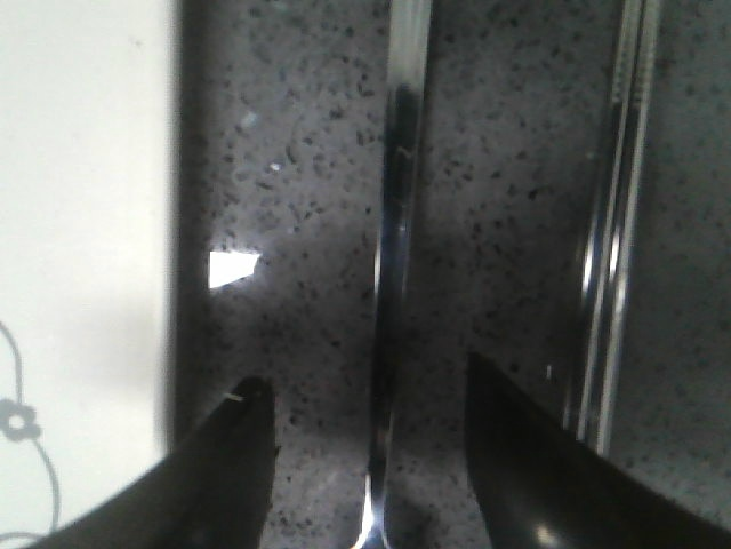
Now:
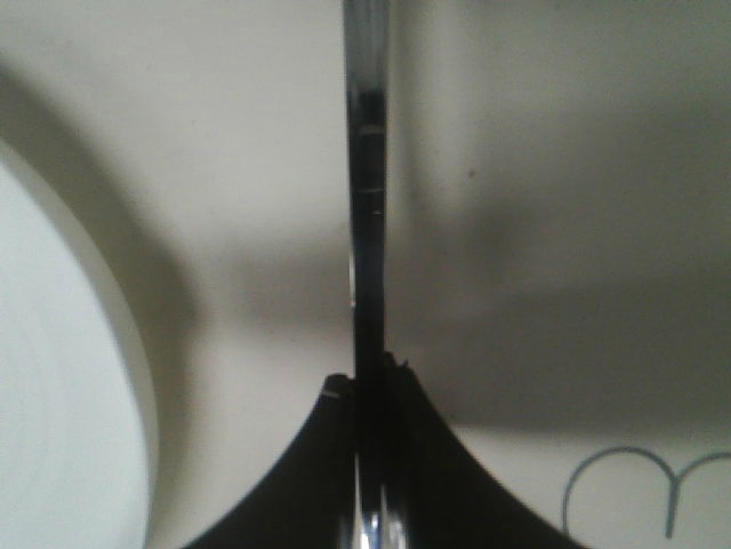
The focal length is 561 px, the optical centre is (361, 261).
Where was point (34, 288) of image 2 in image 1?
out of view
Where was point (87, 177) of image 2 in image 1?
out of view
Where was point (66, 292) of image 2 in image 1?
out of view
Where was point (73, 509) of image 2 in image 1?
out of view
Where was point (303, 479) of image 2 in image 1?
on the gripper
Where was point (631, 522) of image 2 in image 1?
out of view
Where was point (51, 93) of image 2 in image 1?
out of view
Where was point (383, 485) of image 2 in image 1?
on the gripper
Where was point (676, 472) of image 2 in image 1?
out of view
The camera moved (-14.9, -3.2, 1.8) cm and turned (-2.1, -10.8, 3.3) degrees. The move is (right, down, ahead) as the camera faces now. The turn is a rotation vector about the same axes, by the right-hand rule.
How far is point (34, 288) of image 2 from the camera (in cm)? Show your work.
Same point in image 1: out of view, so can't triangulate
Estimated depth ≈ 13.9 cm
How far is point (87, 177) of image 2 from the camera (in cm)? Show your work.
Same point in image 1: out of view, so can't triangulate
Estimated depth ≈ 13.7 cm
